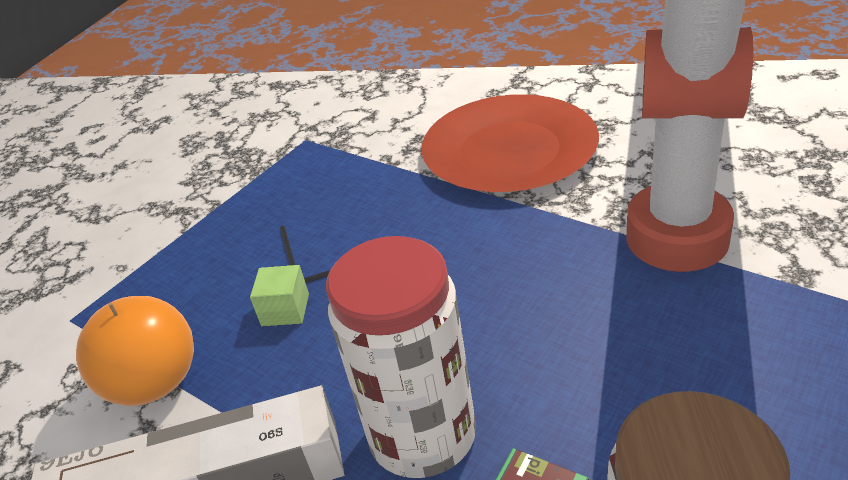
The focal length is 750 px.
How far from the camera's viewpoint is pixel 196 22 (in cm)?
301.9

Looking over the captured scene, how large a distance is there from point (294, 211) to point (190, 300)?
0.132 m

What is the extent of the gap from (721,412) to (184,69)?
8.681 ft

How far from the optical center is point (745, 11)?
2437 mm

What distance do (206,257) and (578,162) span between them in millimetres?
345

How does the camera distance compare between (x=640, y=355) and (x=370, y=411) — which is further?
(x=640, y=355)

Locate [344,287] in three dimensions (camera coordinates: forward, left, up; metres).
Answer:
(0.395, 0.042, -0.025)

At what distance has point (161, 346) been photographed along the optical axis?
510mm

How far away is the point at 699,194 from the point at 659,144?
48 mm

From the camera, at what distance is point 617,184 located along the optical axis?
0.668 m

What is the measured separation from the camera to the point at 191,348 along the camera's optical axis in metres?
0.538

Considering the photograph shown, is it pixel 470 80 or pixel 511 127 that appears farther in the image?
pixel 470 80

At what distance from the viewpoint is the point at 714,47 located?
452 mm

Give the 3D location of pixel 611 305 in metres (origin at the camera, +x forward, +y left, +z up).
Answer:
(0.557, -0.140, -0.049)

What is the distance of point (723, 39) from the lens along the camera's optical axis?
0.448m

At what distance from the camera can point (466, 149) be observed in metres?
0.736

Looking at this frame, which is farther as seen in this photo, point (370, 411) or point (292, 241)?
point (292, 241)

